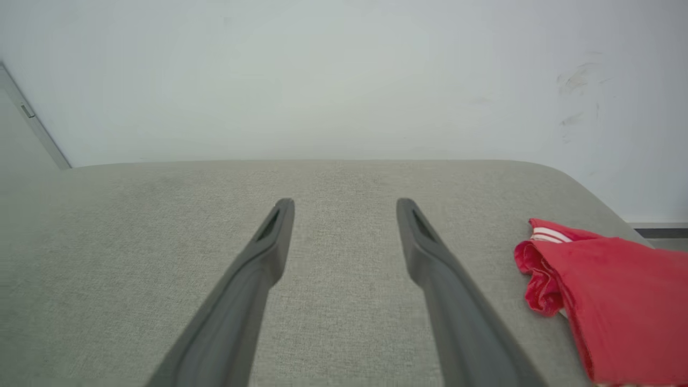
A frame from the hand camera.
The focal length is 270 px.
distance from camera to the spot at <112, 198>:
16.6 in.
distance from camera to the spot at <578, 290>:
8.2 in.
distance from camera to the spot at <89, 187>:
18.2 in.
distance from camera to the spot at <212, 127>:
26.4 in.
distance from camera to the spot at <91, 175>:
20.2 in.
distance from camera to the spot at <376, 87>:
23.0 in.
